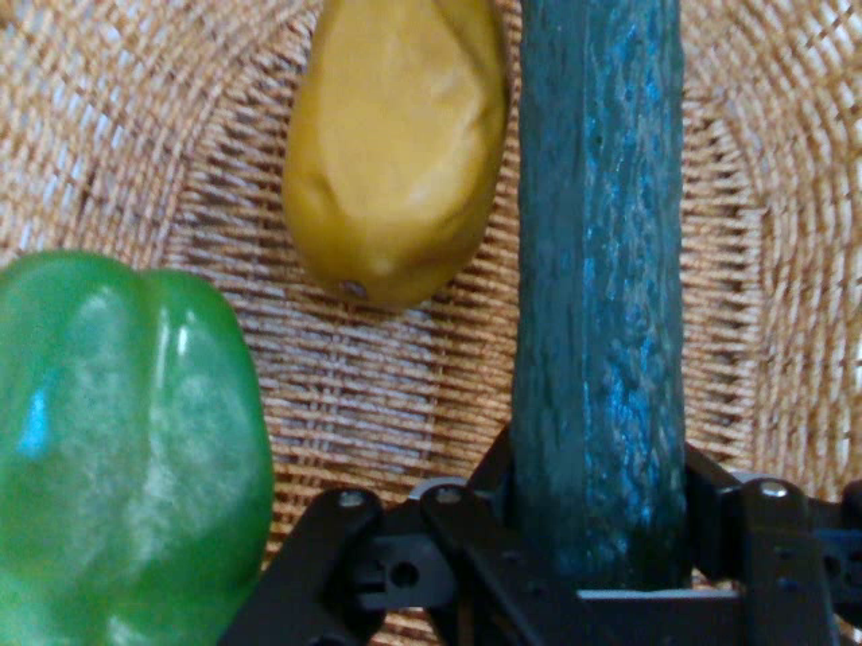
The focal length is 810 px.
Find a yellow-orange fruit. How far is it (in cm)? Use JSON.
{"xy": [392, 148], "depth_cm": 18.4}
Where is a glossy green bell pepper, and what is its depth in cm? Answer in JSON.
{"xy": [123, 444], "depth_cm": 15.6}
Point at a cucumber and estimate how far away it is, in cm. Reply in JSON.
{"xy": [600, 284], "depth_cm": 14.9}
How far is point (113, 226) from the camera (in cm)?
23.0
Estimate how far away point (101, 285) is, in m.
0.17
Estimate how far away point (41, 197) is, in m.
0.21
